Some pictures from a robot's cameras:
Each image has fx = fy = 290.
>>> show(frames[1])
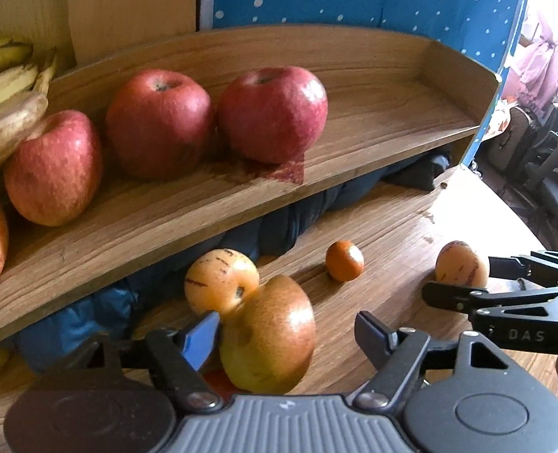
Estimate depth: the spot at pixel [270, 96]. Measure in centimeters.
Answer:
14.4 cm
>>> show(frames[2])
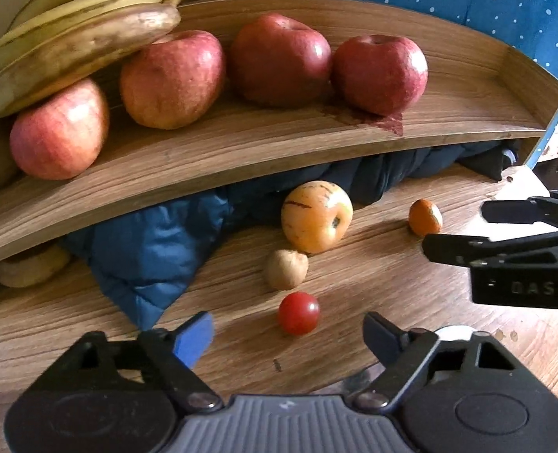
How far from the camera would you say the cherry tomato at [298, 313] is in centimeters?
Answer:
15.2 cm
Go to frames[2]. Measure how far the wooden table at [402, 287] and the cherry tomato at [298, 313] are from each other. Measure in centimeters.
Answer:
8.0 cm
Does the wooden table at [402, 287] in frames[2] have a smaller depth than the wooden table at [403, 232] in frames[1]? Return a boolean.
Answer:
true
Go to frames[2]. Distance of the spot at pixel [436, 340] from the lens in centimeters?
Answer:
7.9 cm
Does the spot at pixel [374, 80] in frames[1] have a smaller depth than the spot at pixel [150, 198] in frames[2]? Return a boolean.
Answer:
false
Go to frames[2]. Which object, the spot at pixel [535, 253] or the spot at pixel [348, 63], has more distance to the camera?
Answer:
the spot at pixel [348, 63]
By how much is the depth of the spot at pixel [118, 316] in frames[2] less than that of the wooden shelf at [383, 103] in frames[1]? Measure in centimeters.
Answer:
9.5 cm
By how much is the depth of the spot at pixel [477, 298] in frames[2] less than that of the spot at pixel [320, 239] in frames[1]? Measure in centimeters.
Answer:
12.0 cm
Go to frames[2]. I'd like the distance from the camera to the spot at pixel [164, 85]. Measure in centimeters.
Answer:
13.0 cm
